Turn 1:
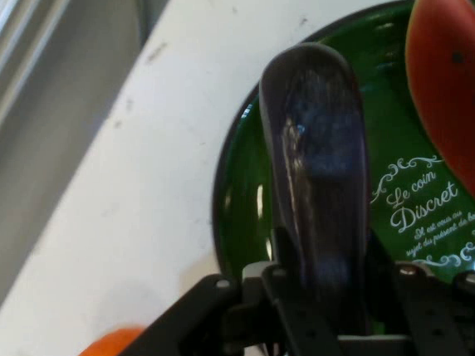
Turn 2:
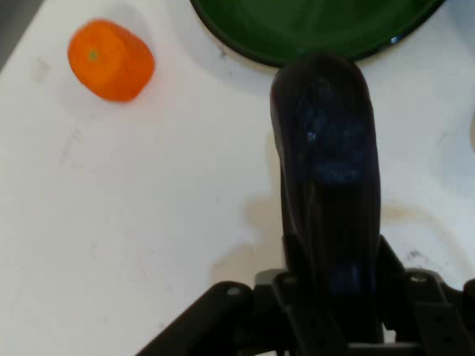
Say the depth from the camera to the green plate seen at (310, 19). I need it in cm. around 40.0 cm
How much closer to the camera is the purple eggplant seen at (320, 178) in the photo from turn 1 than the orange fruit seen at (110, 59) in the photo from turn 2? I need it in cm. 23.8 cm
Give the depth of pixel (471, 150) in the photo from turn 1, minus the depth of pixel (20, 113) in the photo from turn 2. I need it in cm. -23.0 cm
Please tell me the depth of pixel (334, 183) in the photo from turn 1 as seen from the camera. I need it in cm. around 16.1 cm
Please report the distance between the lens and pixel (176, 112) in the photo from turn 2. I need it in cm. around 43.2 cm
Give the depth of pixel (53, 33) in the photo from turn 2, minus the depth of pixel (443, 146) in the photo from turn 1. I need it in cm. 20.9 cm
